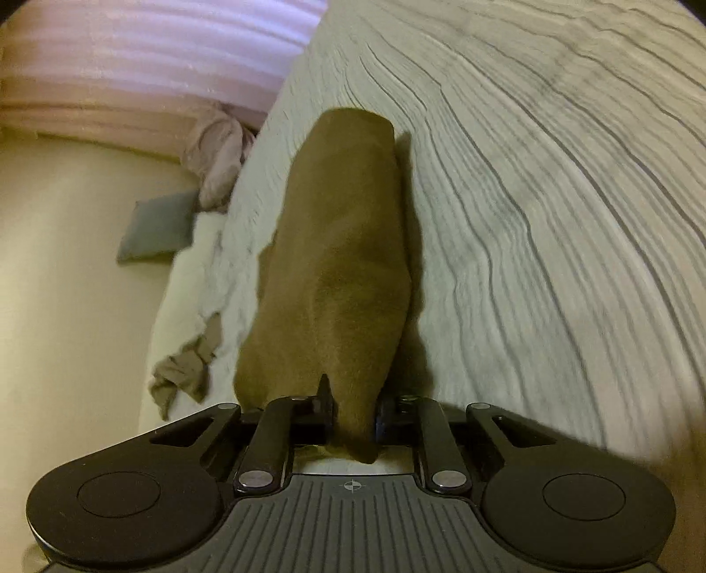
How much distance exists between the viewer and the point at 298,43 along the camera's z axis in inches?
38.93

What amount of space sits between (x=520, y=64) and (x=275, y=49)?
128.5 cm

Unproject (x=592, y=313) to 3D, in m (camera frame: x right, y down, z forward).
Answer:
(0.080, 0.007, 0.081)

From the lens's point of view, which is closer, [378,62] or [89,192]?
[378,62]

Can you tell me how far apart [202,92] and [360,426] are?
5.089ft

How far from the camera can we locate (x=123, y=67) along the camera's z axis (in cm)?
93.2

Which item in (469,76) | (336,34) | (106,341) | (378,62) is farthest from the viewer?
(106,341)

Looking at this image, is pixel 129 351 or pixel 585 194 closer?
pixel 585 194

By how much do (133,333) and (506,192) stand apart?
1.575m

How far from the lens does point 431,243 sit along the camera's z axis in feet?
0.536

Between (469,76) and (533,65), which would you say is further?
(469,76)

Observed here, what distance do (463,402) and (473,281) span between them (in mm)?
52

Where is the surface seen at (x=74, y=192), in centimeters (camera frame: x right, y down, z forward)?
(-150.4, -56.0, 128.8)

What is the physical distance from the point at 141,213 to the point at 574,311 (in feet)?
6.040

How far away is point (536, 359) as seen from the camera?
98 millimetres

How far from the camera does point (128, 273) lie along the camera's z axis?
53.68 inches

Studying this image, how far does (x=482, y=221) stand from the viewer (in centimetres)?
13.5

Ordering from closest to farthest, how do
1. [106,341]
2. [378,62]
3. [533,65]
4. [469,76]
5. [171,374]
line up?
[533,65]
[469,76]
[378,62]
[171,374]
[106,341]

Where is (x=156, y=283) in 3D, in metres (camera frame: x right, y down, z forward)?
(-0.926, -0.044, 1.419)

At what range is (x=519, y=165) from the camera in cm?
11.8

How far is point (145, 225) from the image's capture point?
1.446 m

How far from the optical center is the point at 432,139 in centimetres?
17.8
